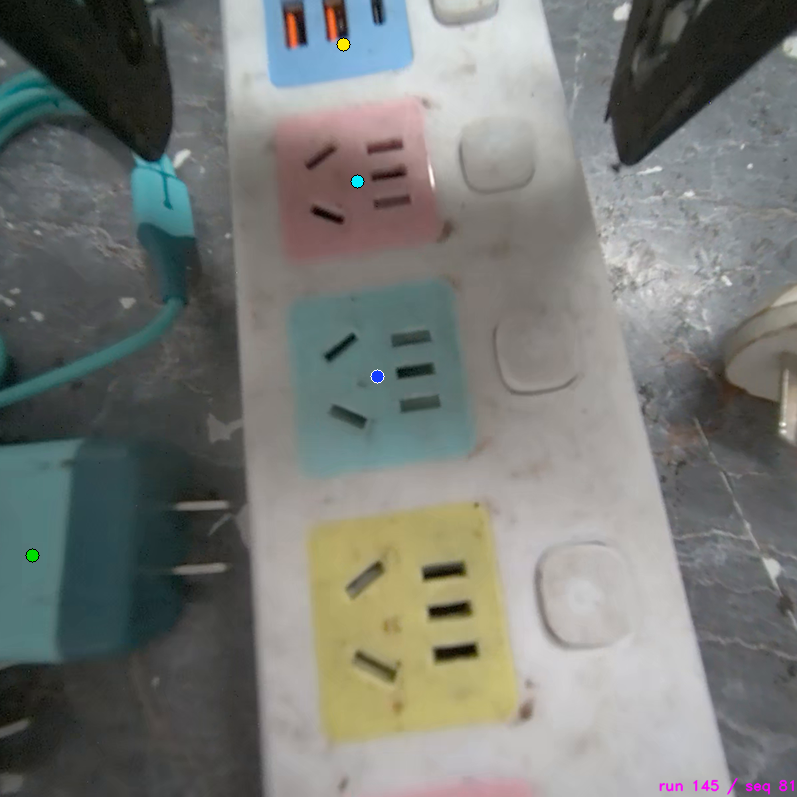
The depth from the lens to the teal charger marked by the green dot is 3.5 in.
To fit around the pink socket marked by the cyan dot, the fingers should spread 1.3 in.
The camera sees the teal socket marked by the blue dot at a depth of 3.5 in.
